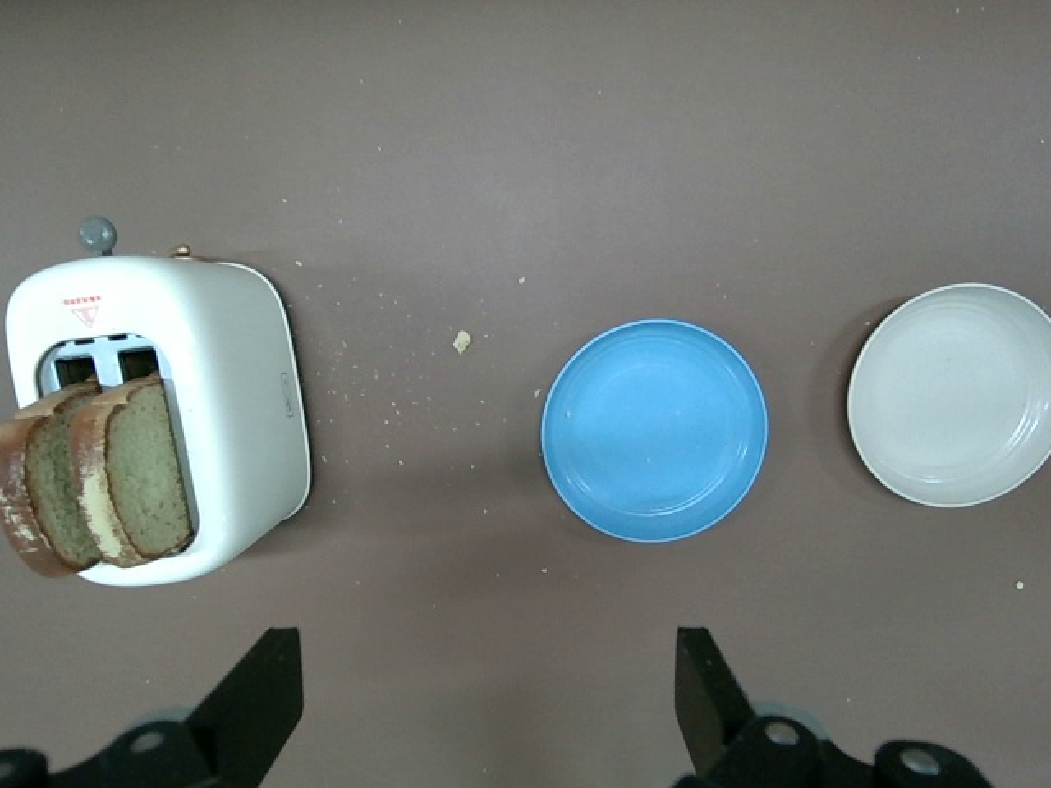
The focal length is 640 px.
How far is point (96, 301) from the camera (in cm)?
40.0
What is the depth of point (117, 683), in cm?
61.0
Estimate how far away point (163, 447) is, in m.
0.410
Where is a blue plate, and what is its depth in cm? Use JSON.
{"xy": [656, 430], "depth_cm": 57.2}
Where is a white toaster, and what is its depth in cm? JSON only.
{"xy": [232, 412], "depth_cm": 43.6}
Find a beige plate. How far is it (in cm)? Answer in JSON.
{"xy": [953, 396], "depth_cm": 56.8}
